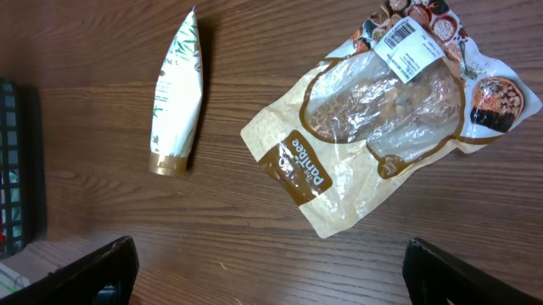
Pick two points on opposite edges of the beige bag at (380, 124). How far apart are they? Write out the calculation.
Real size ≈ 21.0 cm
Endpoints: (293, 197), (476, 45)
Size in pixels = sqrt((476 - 293)^2 + (197 - 45)^2) = 238 px
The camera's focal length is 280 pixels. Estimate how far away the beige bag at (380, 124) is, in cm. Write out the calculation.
Distance = focal length * real size / size in pixels = 280 * 21.0 / 238 = 24.7 cm
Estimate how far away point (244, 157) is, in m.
0.345
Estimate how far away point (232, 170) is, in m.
0.354
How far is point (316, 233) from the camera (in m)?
0.306
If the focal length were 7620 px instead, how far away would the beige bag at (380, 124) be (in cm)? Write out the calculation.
Distance = focal length * real size / size in pixels = 7620 * 21.0 / 238 = 672.4 cm
